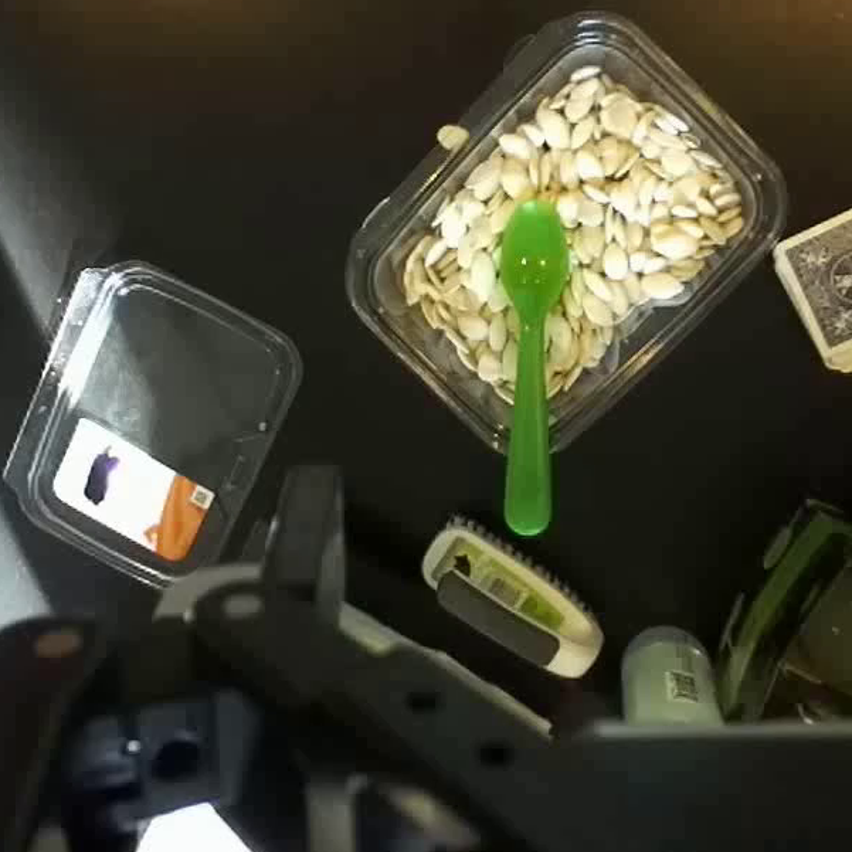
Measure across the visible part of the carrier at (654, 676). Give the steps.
True size: about 4.5 cm
Endpoints: (622, 677), (712, 675)
Apparent size = sqrt((712 - 622)^2 + (677 - 675)^2) = 90 px
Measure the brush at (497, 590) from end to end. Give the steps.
True size: about 10.3 cm
Endpoints: (429, 545), (596, 656)
Apparent size = sqrt((596 - 429)^2 + (656 - 545)^2) = 201 px
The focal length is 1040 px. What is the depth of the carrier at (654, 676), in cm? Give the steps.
Depth = focal length * true size / apparent size = 1040 * 4.5 / 90 = 52.0 cm
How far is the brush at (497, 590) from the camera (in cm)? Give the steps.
Depth = focal length * true size / apparent size = 1040 * 10.3 / 201 = 53.3 cm
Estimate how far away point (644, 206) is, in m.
0.54
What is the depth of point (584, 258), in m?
0.55
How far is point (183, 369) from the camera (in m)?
0.59
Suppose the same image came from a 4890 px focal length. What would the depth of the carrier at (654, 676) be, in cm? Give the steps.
Depth = focal length * true size / apparent size = 4890 * 4.5 / 90 = 244.5 cm
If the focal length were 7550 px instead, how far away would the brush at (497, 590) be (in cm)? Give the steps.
Depth = focal length * true size / apparent size = 7550 * 10.3 / 201 = 386.9 cm
